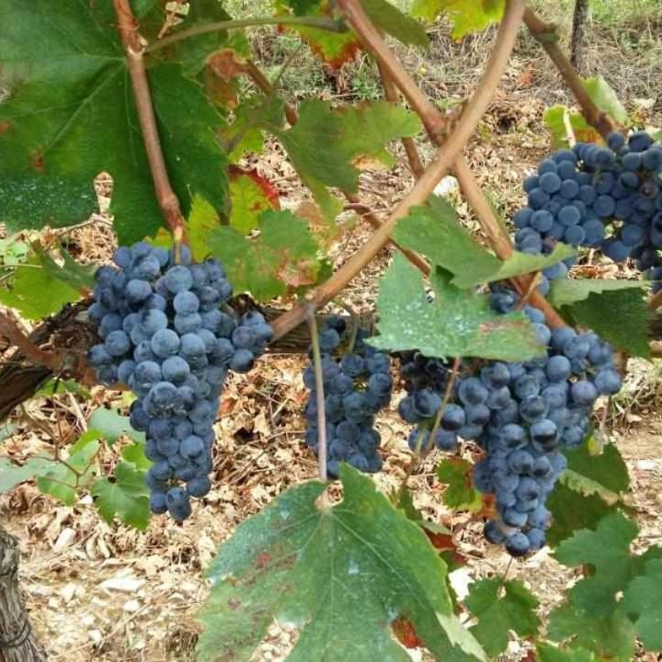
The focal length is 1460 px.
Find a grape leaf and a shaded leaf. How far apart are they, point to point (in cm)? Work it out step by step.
Grape leaf: pixel (462, 247), depth ≈ 91.7 cm
Shaded leaf: pixel (446, 319), depth ≈ 88.3 cm
Difference in the image plane ≈ 4.8 cm
Depth difference = 91.7 - 88.3 = 3.4 cm
Straight-line distance = √(difference in the image plane² + depth difference²) = √(4.8² + 3.4²) = 5.9 cm
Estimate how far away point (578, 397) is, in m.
0.911
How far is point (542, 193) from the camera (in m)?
1.040
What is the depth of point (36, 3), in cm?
102.1
